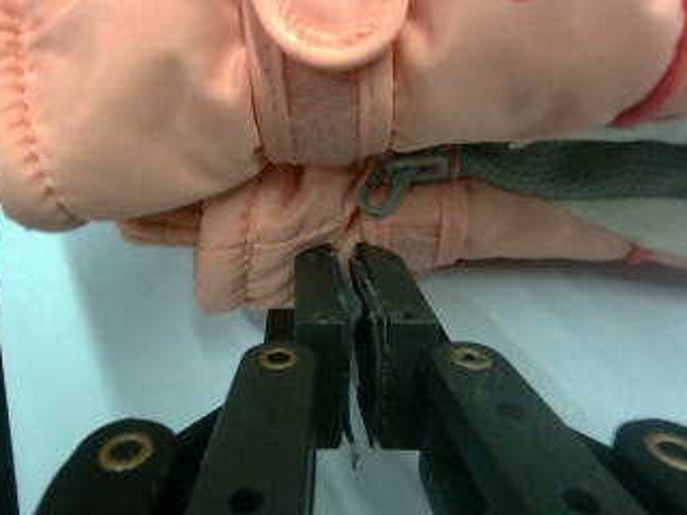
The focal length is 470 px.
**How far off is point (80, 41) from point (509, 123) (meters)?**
0.085 meters.

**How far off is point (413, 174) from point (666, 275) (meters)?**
0.071 meters.

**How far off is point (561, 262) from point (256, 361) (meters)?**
0.094 meters.

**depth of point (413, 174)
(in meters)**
0.101 meters.

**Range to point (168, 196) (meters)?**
0.090 meters.

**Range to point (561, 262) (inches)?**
5.1 inches.

